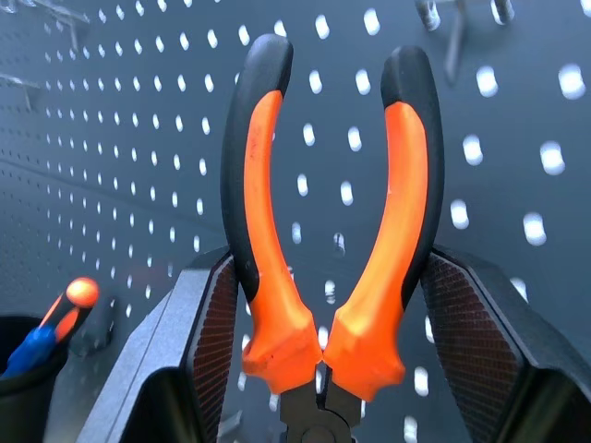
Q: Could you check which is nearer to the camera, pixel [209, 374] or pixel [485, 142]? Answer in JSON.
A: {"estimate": "pixel [209, 374]"}
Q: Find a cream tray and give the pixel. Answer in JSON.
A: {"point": null}
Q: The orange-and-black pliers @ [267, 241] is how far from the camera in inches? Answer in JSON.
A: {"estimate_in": 3.4}
